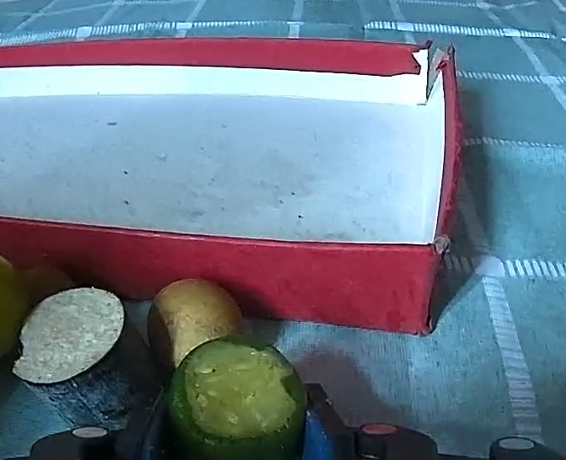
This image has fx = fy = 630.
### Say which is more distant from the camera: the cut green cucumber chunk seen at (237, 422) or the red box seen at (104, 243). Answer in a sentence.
Seen from the camera, of the cut green cucumber chunk seen at (237, 422) and the red box seen at (104, 243) the further one is the red box.

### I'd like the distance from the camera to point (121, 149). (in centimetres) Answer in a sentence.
The camera sees point (121, 149) at a depth of 31.7 cm.

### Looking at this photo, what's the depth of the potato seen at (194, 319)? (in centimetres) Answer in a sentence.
The potato seen at (194, 319) has a depth from the camera of 17.9 cm.

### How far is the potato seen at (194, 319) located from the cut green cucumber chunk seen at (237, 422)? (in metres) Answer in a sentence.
The potato seen at (194, 319) and the cut green cucumber chunk seen at (237, 422) are 0.053 m apart.

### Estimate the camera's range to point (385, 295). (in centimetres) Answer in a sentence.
The distance from the camera to point (385, 295) is 19.6 cm.

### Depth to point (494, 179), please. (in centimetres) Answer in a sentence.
Point (494, 179) lies at roughly 29.0 cm from the camera.

